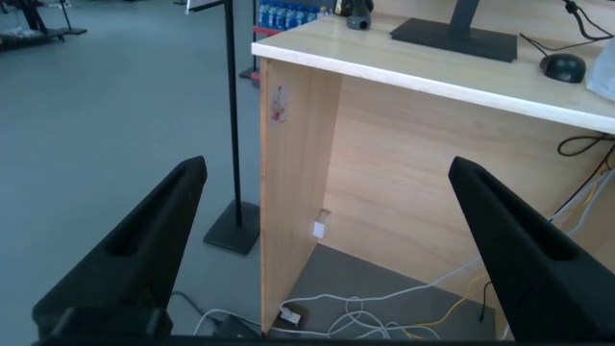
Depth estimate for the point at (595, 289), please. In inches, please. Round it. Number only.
3

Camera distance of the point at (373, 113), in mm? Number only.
893

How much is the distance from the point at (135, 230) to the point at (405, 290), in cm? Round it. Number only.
118

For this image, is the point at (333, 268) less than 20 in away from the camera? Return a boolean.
false

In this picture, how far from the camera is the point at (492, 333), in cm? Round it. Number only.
102

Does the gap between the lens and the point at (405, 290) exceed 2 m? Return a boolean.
false

